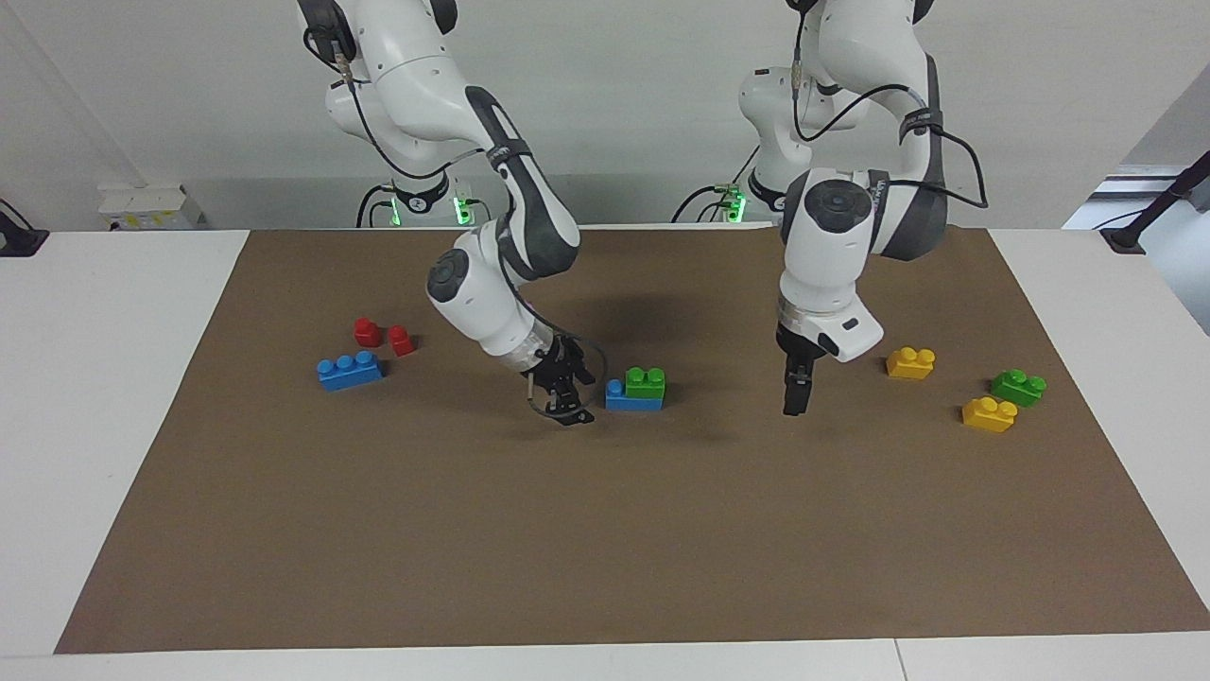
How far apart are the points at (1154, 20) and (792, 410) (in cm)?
175.1
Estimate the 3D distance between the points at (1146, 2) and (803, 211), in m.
1.69
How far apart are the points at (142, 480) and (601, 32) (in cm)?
140.9
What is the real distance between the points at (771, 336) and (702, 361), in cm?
14.9
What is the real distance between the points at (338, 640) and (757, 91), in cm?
116.0
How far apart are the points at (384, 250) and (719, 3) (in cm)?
105.4
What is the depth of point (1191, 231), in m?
2.49
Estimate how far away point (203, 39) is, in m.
1.49
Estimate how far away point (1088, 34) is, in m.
1.60
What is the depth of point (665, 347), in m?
1.07
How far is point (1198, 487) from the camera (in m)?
0.94
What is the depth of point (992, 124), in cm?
182.4
